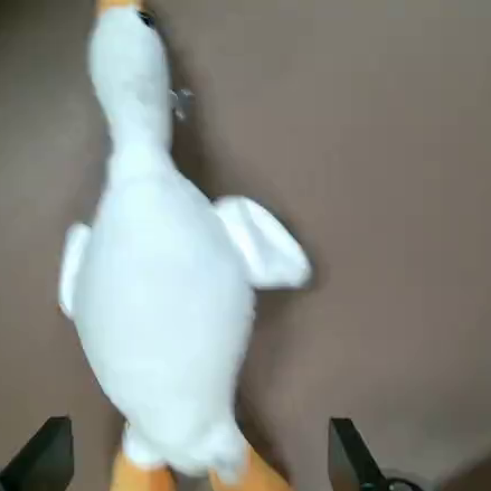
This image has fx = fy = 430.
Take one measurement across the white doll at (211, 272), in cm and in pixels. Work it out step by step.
Actual size ≈ 14.9 cm
Opposite edges: (62, 265), (308, 278)
Apparent size = √((308 − 62)² + (278 − 265)²) = 246 px
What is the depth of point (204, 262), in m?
0.225
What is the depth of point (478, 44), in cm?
28.1
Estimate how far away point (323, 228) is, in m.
0.298
